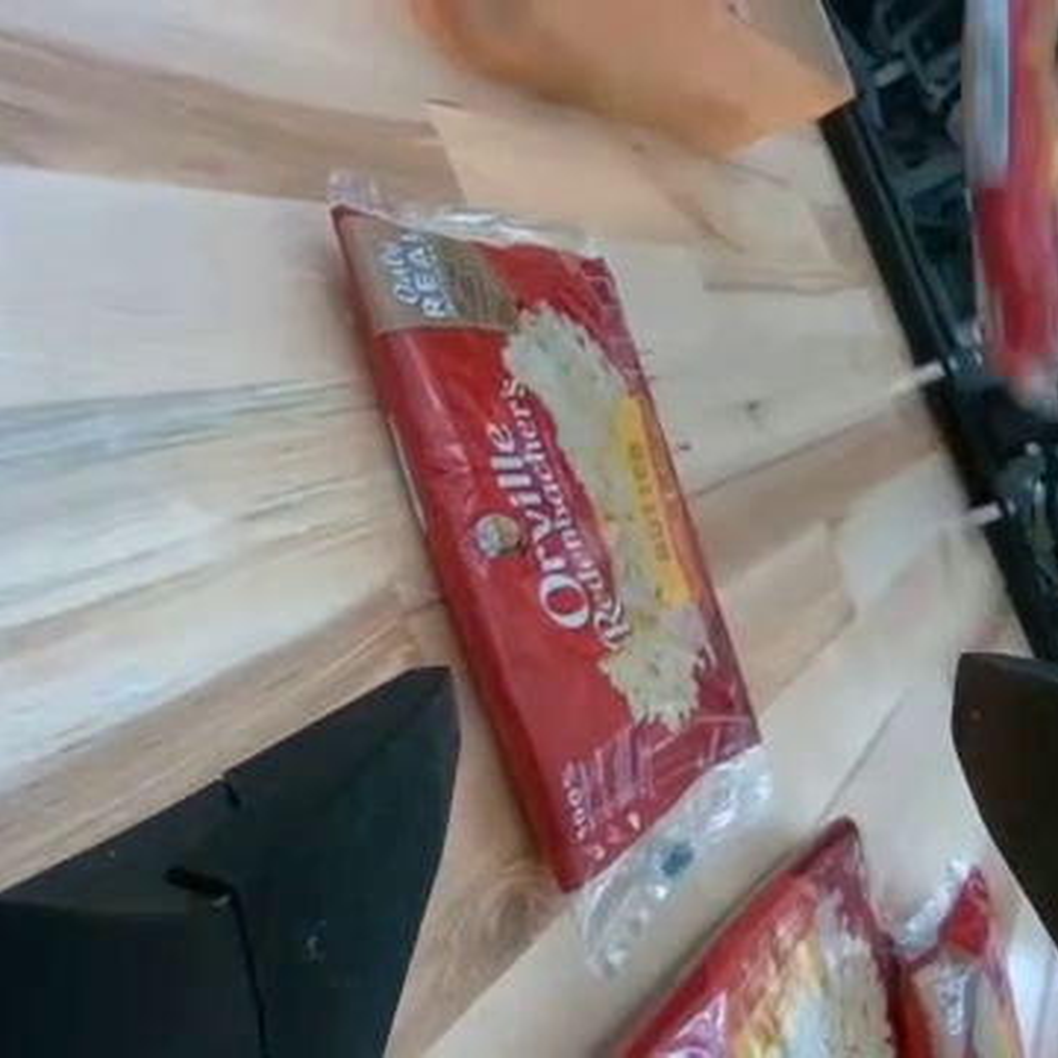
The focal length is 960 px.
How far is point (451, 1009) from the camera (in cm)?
19.9
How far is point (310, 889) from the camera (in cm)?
6.8
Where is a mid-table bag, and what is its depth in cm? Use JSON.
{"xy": [548, 559], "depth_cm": 24.2}
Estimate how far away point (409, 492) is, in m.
0.229
